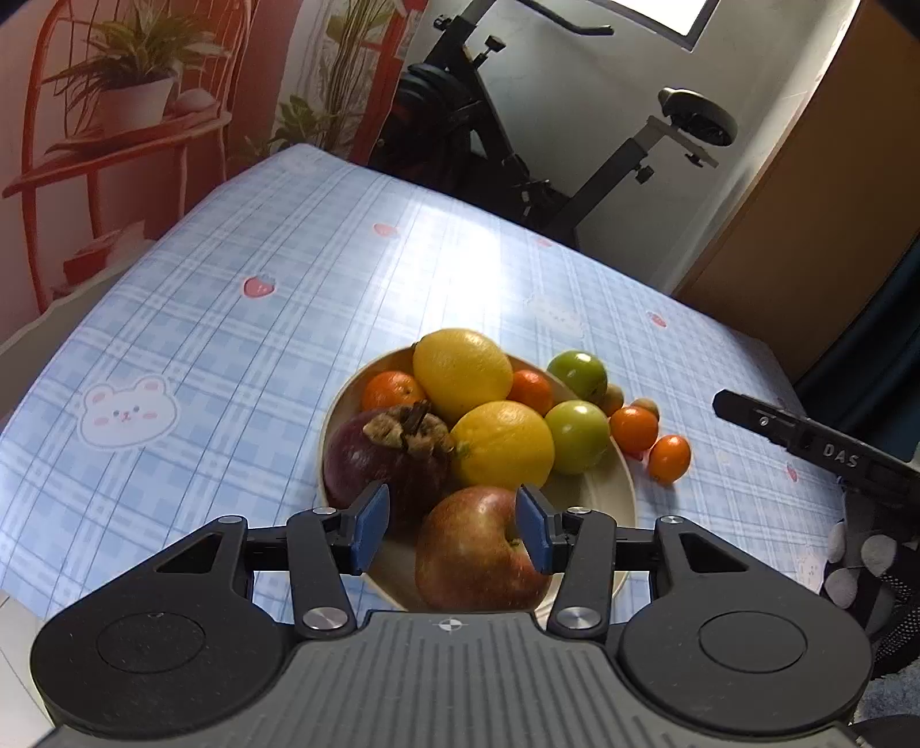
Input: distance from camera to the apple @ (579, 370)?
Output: 307 millimeters
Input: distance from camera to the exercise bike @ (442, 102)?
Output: 1001 millimeters
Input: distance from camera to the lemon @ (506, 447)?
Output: 207 millimeters
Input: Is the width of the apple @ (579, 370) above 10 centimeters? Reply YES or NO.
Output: NO
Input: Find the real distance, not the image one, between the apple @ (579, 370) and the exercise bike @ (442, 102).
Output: 1050 millimeters
